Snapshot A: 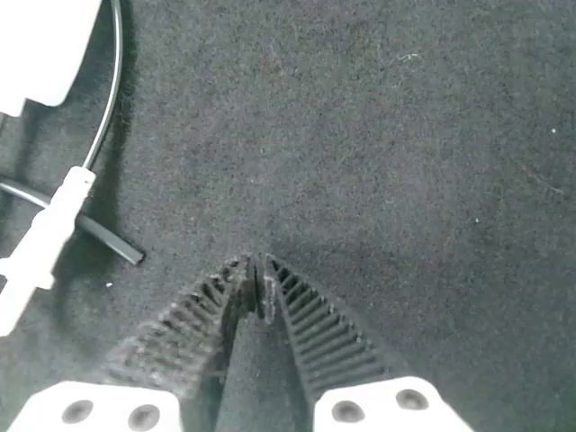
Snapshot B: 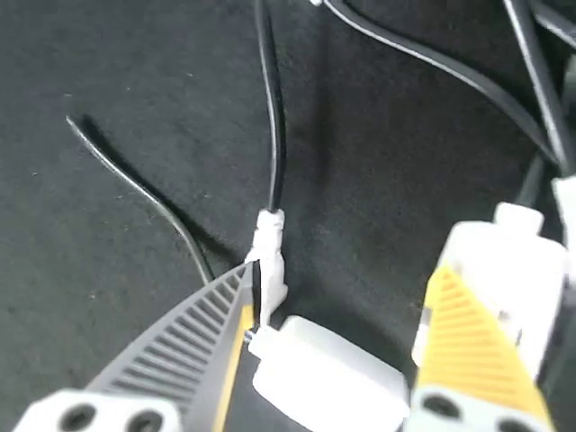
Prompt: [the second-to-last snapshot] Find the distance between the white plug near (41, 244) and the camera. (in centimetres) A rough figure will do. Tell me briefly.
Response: Depth: 12 centimetres.

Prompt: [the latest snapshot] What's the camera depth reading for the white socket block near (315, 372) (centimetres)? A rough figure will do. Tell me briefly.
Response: Roughly 14 centimetres from the viewpoint.

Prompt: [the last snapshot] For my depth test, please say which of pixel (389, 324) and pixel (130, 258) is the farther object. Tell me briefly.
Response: Pixel (130, 258).

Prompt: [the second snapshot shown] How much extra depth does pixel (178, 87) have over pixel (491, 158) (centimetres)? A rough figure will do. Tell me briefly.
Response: Looks like 3 centimetres.

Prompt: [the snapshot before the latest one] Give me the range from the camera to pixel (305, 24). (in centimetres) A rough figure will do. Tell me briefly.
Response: Somewhere near 14 centimetres.

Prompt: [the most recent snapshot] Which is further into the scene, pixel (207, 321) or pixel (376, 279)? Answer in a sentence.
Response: Pixel (376, 279) is the farther one.

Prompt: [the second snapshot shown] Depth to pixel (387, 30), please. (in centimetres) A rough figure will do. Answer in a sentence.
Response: The depth is 14 centimetres.

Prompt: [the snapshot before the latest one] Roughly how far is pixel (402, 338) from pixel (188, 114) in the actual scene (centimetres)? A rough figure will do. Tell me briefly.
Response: Roughly 10 centimetres in a straight line.

